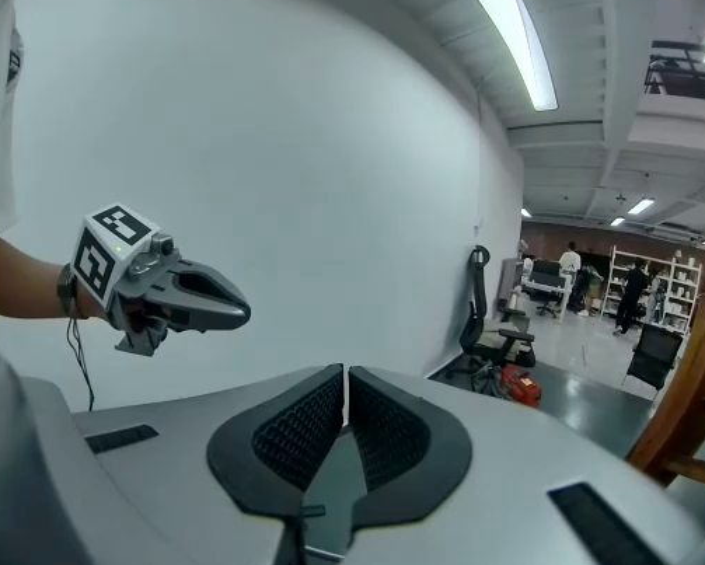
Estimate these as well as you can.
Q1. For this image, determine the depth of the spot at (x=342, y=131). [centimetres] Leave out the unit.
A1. 70

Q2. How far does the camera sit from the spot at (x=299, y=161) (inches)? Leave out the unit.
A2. 25

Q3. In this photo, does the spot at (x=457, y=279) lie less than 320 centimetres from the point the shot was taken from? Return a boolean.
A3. True

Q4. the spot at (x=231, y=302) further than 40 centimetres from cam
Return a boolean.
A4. False

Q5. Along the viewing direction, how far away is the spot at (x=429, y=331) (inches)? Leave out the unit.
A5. 57

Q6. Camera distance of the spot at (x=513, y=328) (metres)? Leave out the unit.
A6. 1.50

